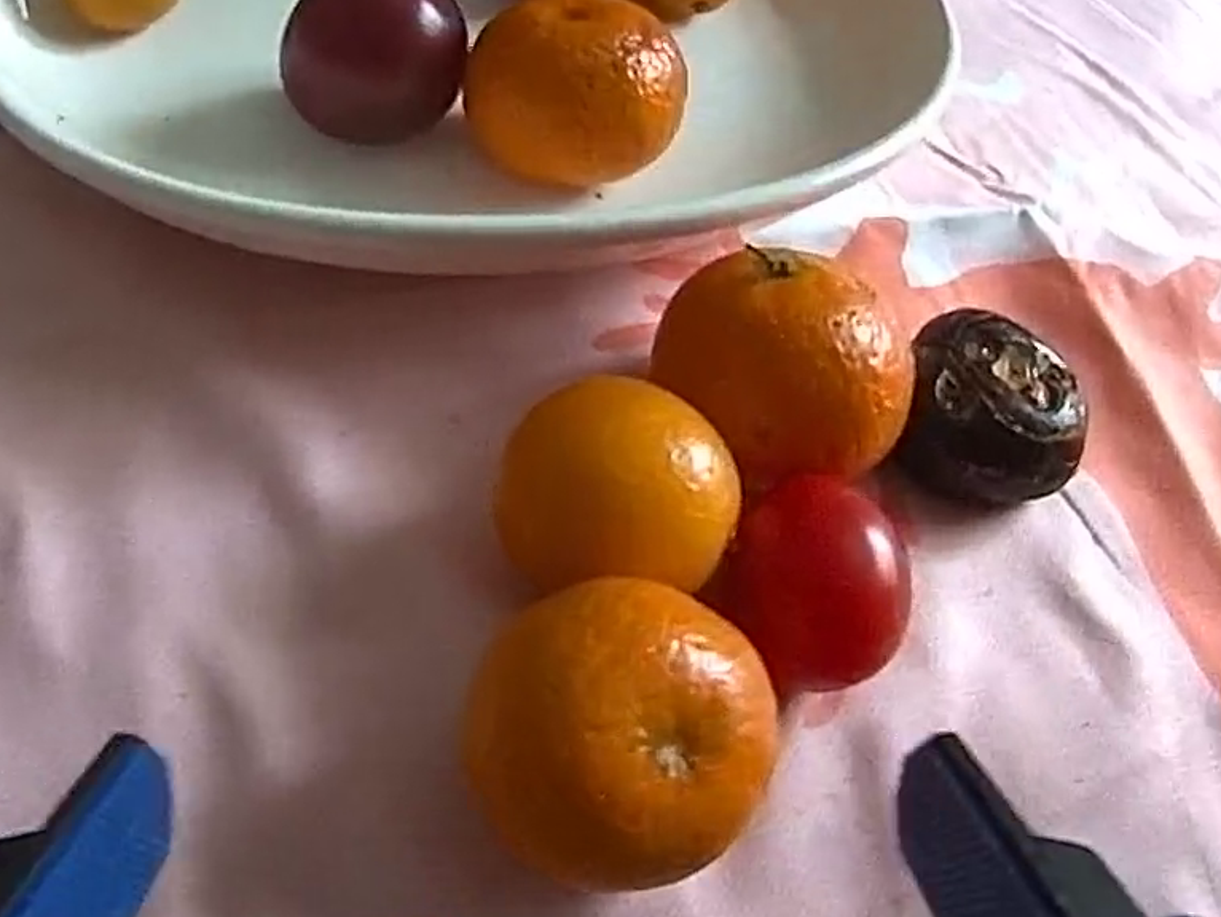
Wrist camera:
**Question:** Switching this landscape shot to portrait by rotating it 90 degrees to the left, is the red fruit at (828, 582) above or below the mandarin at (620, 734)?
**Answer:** above

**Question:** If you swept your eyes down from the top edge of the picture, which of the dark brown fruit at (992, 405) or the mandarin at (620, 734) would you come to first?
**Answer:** the dark brown fruit

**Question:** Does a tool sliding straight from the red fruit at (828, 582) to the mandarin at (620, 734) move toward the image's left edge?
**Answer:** yes

